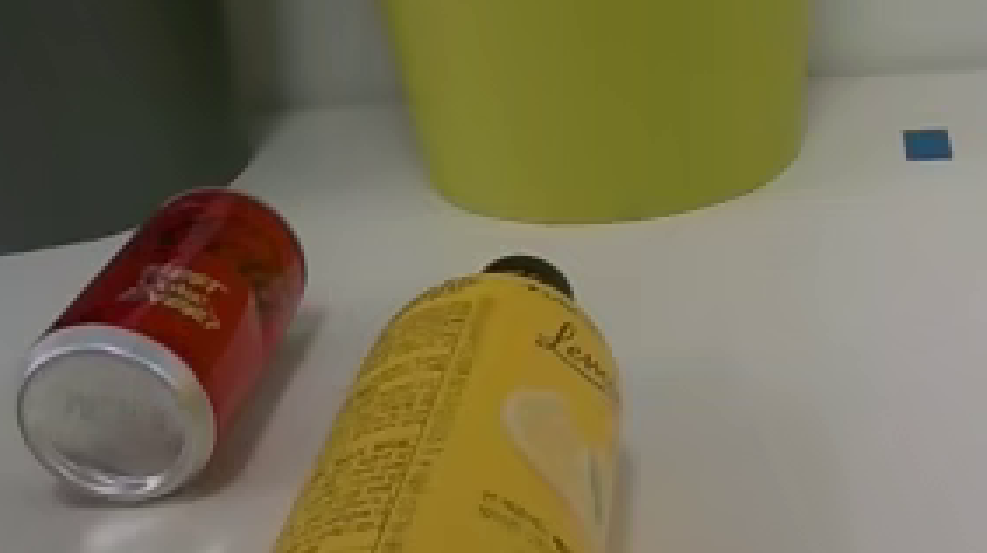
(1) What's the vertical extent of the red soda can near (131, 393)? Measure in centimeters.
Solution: 5.1
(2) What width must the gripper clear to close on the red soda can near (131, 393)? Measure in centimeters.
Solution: 5.2
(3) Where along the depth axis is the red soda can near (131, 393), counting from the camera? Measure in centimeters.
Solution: 35.3
